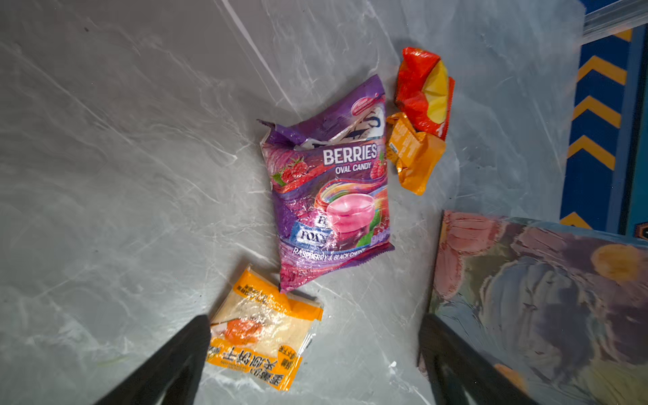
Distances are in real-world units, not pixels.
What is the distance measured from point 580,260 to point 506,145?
246 millimetres

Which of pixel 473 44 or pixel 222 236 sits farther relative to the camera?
pixel 473 44

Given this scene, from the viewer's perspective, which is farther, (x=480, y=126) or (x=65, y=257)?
(x=480, y=126)

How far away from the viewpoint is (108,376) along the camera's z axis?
6.24 inches

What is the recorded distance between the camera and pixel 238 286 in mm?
180

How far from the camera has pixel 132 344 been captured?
6.43 inches

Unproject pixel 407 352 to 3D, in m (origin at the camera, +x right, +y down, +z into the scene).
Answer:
(0.122, 0.191, 0.301)

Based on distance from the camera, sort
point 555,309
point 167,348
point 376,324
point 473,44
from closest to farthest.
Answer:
point 167,348 → point 555,309 → point 376,324 → point 473,44

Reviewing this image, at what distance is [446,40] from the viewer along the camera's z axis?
0.941 ft

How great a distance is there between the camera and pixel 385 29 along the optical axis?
0.244 m

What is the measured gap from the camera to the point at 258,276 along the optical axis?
0.186 metres

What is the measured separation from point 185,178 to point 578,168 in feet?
2.611

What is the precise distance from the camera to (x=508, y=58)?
353 mm

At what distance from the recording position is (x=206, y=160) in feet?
0.577

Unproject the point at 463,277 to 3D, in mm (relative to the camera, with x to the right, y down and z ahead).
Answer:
(173, 86, 265)

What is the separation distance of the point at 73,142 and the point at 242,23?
0.140 meters

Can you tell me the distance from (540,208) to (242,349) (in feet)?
1.884
